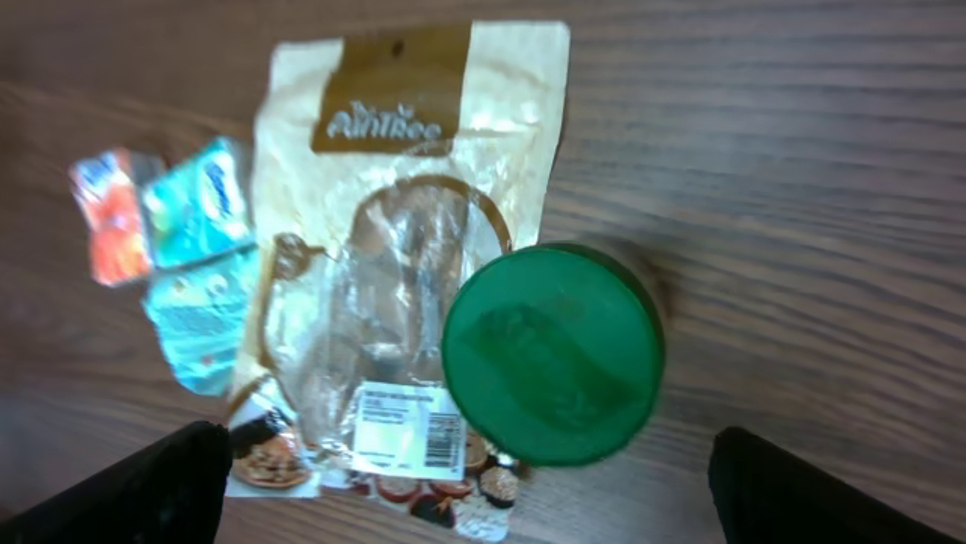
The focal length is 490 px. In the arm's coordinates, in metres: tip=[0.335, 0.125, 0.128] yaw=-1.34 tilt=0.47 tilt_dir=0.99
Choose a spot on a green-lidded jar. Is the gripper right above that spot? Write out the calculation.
Green-lidded jar: at (551, 352)
Where the gripper would land: (536, 375)
Offset right in the picture: about 0.005 m
Offset up in the picture: about 0.007 m
Picture right, in the arm's axes = (cos(yaw), sin(yaw)) = (cos(-1.34), sin(-1.34)) = (0.229, -0.973)
Picture up, in the arm's axes = (-sin(yaw), cos(yaw)) = (0.973, 0.229)
Move = offset right * picture right + offset up * picture up = 0.005 * (0.229, -0.973) + 0.007 * (0.973, 0.229) = (0.008, -0.003) m
New position = tip + move = (0.335, 0.125) + (0.008, -0.003) = (0.343, 0.122) m
Distance to move = sqrt(0.008^2 + (-0.003)^2) = 0.009 m
Lined up (within 0.02 m)? 0.009 < 0.02, so yes
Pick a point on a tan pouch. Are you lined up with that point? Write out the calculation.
Tan pouch: at (408, 227)
Where the gripper would land: (536, 375)
Offset right in the picture: about -0.072 m
Offset up in the picture: about 0.042 m
Picture right, in the arm's axes = (cos(yaw), sin(yaw)) = (cos(-1.34), sin(-1.34)) = (0.229, -0.973)
Picture up, in the arm's axes = (-sin(yaw), cos(yaw)) = (0.973, 0.229)
Move = offset right * picture right + offset up * picture up = -0.072 * (0.229, -0.973) + 0.042 * (0.973, 0.229) = (0.024, 0.080) m
New position = tip + move = (0.335, 0.125) + (0.024, 0.080) = (0.359, 0.205) m
Distance to move = sqrt(0.024^2 + 0.080^2) = 0.084 m
Lined up (within 0.02 m)? 0.084 >= 0.02, so no
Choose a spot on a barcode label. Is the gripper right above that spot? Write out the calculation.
Barcode label: at (408, 426)
Where the gripper would land: (536, 375)
Offset right in the picture: about -0.070 m
Offset up in the picture: about -0.047 m
Picture right, in the arm's axes = (cos(yaw), sin(yaw)) = (cos(-1.34), sin(-1.34)) = (0.229, -0.973)
Picture up, in the arm's axes = (-sin(yaw), cos(yaw)) = (0.973, 0.229)
Move = offset right * picture right + offset up * picture up = -0.070 * (0.229, -0.973) + (-0.047) * (0.973, 0.229) = (-0.062, 0.057) m
New position = tip + move = (0.335, 0.125) + (-0.062, 0.057) = (0.273, 0.182) m
Distance to move = sqrt((-0.062)^2 + 0.057^2) = 0.084 m
Lined up (within 0.02 m)? 0.084 >= 0.02, so no
